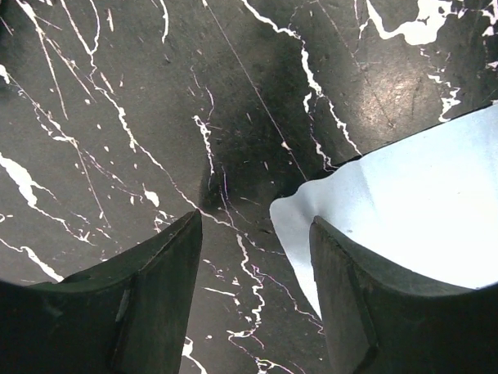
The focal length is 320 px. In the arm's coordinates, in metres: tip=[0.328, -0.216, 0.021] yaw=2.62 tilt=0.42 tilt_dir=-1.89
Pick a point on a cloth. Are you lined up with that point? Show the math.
Cloth: pixel (425, 218)
Going straight down, the gripper lands at: (253, 214)
Gap right in the picture ≈ 0.079 m
Gap up in the picture ≈ 0.004 m
Picture right, in the arm's axes = (cos(yaw), sin(yaw)) = (cos(2.62), sin(2.62)) = (-0.867, 0.498)
Picture up, in the arm's axes = (-sin(yaw), cos(yaw)) = (-0.498, -0.867)
Move = gap right × picture right + gap up × picture up = 0.079 × (-0.867, 0.498) + 0.004 × (-0.498, -0.867) = (-0.070, 0.036) m
Target = tip + move = (0.328, -0.216) + (-0.070, 0.036) = (0.258, -0.180) m
Distance to move = √((-0.070)² + 0.036²) = 0.079 m
Lined up (within 0.02 m)? 0.079 ≥ 0.02, so no
